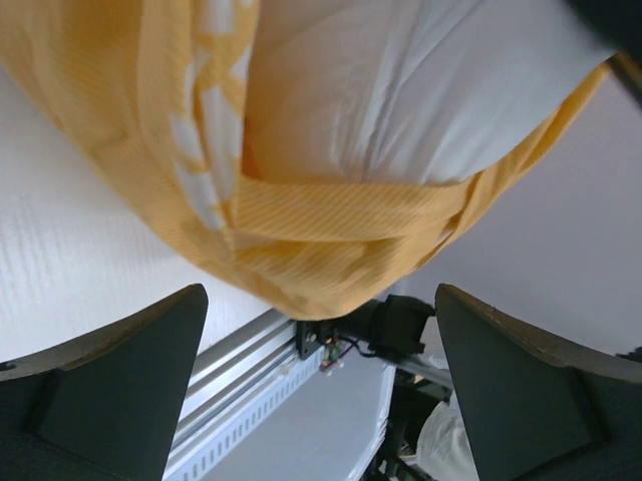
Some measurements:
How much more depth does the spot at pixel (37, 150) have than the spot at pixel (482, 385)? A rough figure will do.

10 centimeters.

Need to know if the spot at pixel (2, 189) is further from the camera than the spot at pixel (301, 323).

No.

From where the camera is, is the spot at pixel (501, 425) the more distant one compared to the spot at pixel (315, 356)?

No.

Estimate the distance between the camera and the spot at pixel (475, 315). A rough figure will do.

11 centimeters.

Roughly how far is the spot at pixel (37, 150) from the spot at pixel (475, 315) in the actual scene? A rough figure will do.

23 centimeters.

